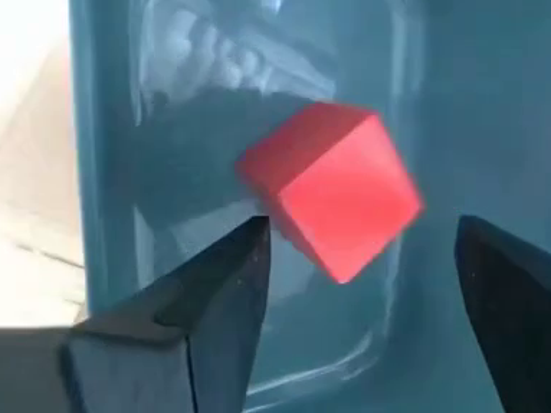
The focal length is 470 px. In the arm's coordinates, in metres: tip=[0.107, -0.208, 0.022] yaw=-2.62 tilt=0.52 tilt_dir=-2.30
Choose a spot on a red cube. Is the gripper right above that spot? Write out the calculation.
Red cube: at (333, 190)
Where the gripper would land: (355, 232)
Error right in the image ~ -0.007 m
Error up in the image ~ 0.011 m
Image right, in the arm's axes = (cos(yaw), sin(yaw)) = (cos(-2.62), sin(-2.62)) = (-0.867, -0.498)
Image up, in the arm's axes = (-sin(yaw), cos(yaw)) = (0.498, -0.867)
Move = error right * image right + error up * image up = -0.007 * (-0.867, -0.498) + 0.011 * (0.498, -0.867) = (0.012, -0.006) m
Target = tip + move = (0.107, -0.208) + (0.012, -0.006) = (0.119, -0.214) m
Length of the move = sqrt(0.012**2 + (-0.006)**2) = 0.013 m
Lined up (within 0.02 m)? 0.013 < 0.02, so yes
